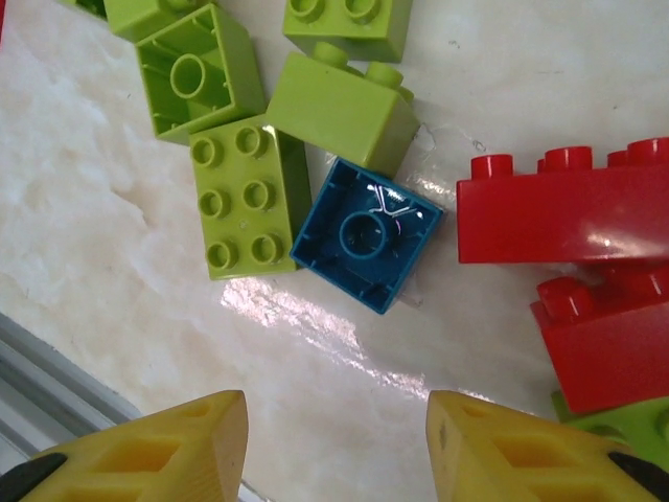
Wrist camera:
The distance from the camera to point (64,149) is 7.0 inches.
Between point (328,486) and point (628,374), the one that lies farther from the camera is point (328,486).
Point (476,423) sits 2.9 inches from the camera.
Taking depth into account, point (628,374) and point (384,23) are 4.0 inches apart.
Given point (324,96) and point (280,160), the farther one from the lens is point (280,160).
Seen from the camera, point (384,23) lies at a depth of 4.2 inches.
